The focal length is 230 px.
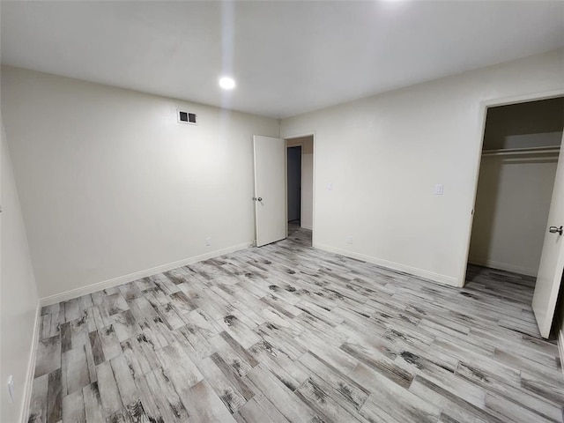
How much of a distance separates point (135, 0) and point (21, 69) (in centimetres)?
171

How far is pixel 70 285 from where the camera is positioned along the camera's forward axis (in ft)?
8.26

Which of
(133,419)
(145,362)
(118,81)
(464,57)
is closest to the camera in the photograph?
(133,419)

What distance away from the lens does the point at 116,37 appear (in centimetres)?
174

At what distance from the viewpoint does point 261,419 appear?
4.22ft

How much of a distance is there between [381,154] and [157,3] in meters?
2.83

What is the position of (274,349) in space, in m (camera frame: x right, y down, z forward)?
(-0.06, 1.10, 1.79)

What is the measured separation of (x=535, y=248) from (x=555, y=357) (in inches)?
70.3

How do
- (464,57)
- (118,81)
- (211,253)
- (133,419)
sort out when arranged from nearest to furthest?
(133,419) < (464,57) < (118,81) < (211,253)

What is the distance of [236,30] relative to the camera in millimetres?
1692

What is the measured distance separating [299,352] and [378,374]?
0.57 meters

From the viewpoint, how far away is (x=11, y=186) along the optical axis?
1.97 meters

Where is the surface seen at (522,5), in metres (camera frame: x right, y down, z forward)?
(1.56, -1.33, 1.46)

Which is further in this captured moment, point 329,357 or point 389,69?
point 389,69

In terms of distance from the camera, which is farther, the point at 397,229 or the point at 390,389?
the point at 397,229

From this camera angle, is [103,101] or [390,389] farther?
[103,101]

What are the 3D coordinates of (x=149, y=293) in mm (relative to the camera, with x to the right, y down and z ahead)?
(-1546, 961, 2625)

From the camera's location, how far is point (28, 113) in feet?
7.13

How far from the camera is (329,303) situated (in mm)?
2404

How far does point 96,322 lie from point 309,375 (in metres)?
2.03

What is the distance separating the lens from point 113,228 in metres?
2.74

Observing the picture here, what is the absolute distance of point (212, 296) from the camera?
257cm

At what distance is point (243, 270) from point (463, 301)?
263cm
